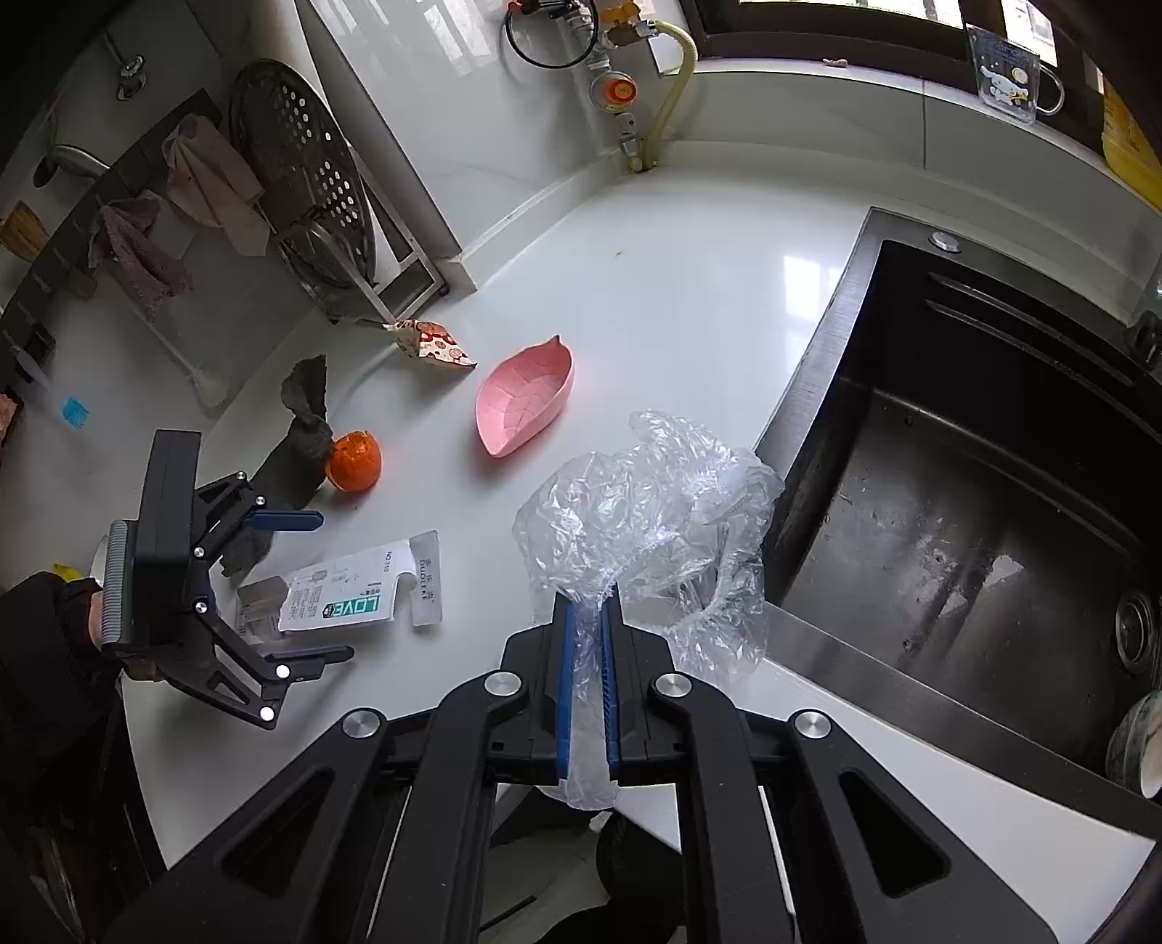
Q1. To pick up the pink leaf-shaped dish, how wide is it across?
A1. approx. 7.6 centimetres

Q2. Farther one, the plastic wrap or the pink leaf-shaped dish?
A2. the pink leaf-shaped dish

Q3. Could you work out the distance between the plastic wrap at (667, 519) and the pink leaf-shaped dish at (522, 394)?
A3. approx. 20.6 centimetres

